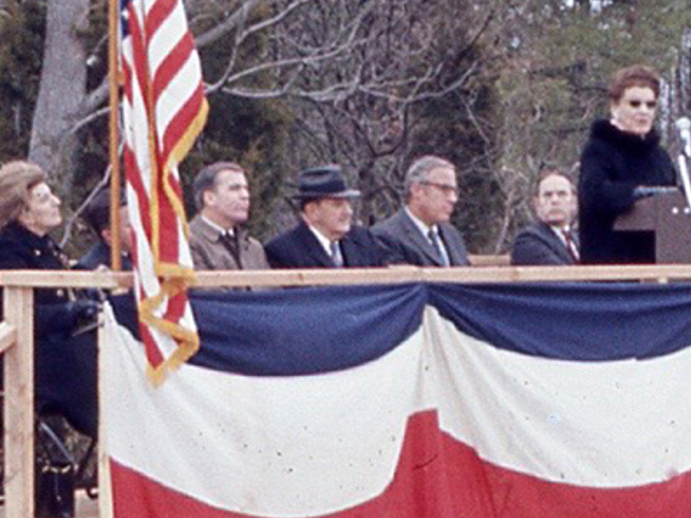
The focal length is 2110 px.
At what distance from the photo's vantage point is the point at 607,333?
8.65 metres

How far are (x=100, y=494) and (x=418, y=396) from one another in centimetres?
136

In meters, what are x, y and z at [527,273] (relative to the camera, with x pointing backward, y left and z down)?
(-8.52, -0.74, 0.06)

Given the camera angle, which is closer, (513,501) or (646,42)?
(513,501)

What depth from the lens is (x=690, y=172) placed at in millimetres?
8995

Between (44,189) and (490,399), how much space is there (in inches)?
88.8

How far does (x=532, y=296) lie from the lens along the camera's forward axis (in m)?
8.42

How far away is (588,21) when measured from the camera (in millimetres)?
27557

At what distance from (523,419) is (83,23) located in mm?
12808

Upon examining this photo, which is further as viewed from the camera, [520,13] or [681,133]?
[520,13]

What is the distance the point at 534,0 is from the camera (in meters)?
27.0

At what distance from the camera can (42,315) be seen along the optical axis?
8.73 metres

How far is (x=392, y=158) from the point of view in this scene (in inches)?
995

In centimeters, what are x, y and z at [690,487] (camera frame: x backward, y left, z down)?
(-887, -146, 97)

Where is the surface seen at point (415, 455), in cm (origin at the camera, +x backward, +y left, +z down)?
(-801, -27, 75)

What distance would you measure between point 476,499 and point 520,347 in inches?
24.7

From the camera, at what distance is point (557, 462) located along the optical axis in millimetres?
8426

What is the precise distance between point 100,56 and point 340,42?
407 centimetres

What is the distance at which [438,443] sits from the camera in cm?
809

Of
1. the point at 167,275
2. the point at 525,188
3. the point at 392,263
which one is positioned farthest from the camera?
the point at 525,188

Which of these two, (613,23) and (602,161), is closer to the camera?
(602,161)

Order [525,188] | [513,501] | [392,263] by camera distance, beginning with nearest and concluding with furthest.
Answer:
[513,501], [392,263], [525,188]

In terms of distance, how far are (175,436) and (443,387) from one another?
1.27m
